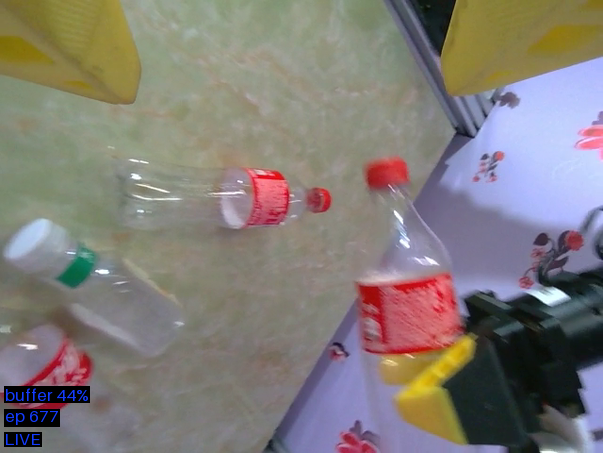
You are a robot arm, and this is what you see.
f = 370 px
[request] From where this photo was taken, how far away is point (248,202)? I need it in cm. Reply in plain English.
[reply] Point (248,202) is at a depth of 35.6 cm.
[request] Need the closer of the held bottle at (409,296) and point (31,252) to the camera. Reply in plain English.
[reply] In the depth comparison of the held bottle at (409,296) and point (31,252), the closer one is the held bottle at (409,296).
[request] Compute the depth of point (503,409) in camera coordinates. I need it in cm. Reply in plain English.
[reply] The image puts point (503,409) at a depth of 19.5 cm.
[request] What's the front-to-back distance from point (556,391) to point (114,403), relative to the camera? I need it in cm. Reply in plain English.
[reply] Behind point (556,391), at a greater camera distance, sits point (114,403), by 20.3 cm.
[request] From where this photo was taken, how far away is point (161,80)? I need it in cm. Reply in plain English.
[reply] The camera is separated from point (161,80) by 31.4 cm.
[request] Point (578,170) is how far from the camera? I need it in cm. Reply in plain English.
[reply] Point (578,170) sits 58.6 cm from the camera.
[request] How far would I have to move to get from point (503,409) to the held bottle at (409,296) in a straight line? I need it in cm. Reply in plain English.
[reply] Measured point to point, point (503,409) and the held bottle at (409,296) are 7.6 cm apart.
